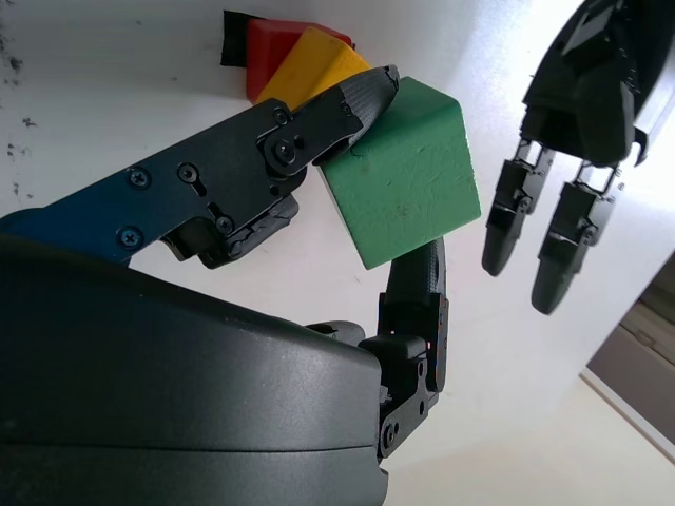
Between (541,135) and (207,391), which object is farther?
(541,135)

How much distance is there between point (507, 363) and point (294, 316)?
1.142 ft

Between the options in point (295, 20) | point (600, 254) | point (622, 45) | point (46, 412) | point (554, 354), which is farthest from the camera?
point (554, 354)

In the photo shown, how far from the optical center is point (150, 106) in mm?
235

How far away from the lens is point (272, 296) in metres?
0.35

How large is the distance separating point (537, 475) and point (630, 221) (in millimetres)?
470

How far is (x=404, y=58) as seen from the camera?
28.1cm

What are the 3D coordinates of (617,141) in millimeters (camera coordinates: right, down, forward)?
(128, -53, 194)

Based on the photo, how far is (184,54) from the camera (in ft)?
0.74

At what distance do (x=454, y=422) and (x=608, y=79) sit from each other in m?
0.53

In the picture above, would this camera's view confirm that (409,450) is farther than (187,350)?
Yes

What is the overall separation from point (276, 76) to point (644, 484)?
930 mm

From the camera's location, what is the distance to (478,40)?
0.30 m

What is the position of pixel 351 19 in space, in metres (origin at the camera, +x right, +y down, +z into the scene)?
(0.003, -0.145, 0.254)

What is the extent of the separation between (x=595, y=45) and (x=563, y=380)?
62.4 cm

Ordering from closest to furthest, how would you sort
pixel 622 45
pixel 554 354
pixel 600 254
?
pixel 622 45 < pixel 600 254 < pixel 554 354

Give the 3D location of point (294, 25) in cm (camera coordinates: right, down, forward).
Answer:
(-2.7, -12.2, 22.0)

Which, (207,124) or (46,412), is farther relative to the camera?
(207,124)

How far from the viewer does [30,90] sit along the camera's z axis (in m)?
0.21

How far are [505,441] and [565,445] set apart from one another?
0.399 feet

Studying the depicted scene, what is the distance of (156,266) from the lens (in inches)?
11.54

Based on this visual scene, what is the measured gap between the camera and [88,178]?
244mm

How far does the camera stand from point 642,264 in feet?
1.88
